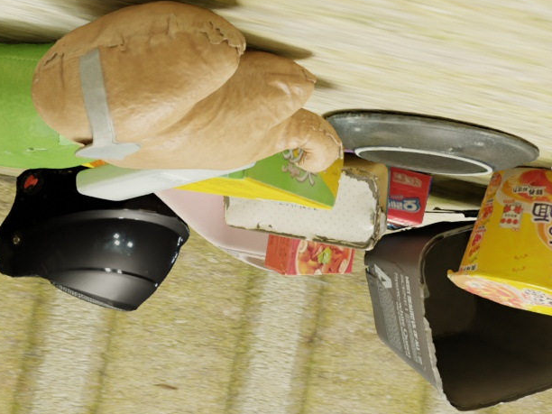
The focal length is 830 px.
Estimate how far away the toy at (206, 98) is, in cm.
50.5
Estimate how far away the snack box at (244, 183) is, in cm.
74.5
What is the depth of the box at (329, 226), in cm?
85.5
